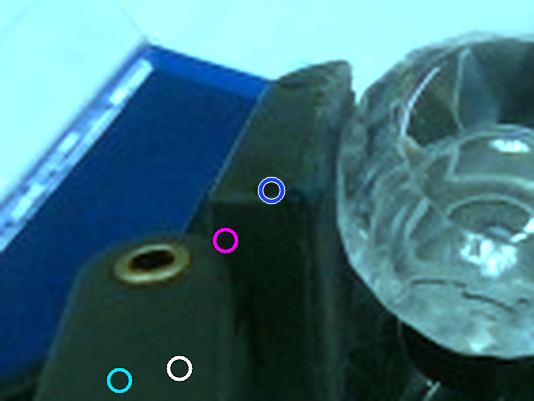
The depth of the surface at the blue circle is 8 cm.
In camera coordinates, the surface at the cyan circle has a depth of 7 cm.
